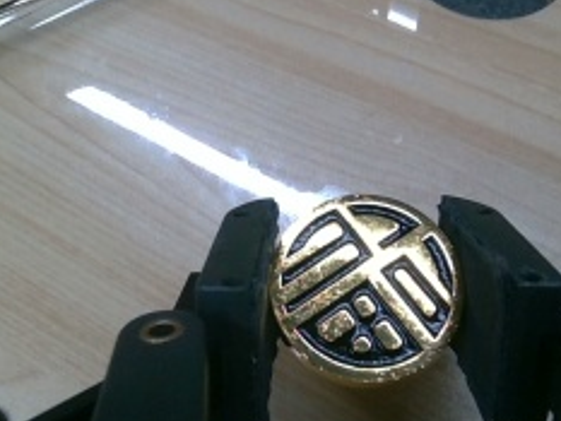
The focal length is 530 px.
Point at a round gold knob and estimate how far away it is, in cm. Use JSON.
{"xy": [362, 280], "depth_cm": 8.1}
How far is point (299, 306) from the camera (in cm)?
7.9
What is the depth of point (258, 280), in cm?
7.3
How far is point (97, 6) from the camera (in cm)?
15.7
